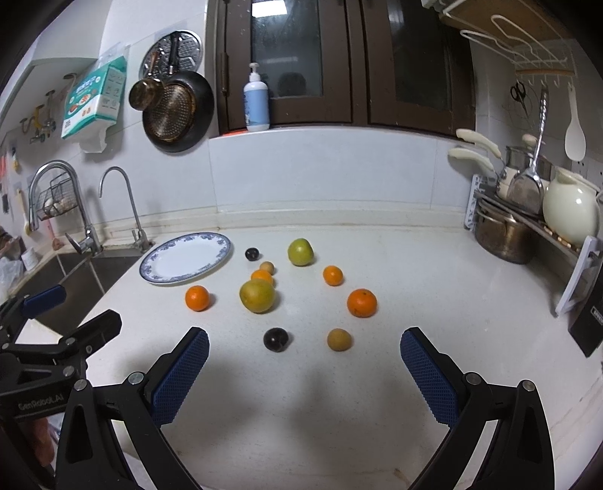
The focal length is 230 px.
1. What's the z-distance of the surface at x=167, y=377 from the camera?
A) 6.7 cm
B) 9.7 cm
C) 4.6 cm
A)
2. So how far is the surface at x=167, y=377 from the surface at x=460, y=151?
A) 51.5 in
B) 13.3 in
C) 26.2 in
C)
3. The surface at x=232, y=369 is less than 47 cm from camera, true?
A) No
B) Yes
B)
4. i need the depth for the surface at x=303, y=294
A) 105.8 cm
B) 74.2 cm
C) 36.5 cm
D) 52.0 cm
C)
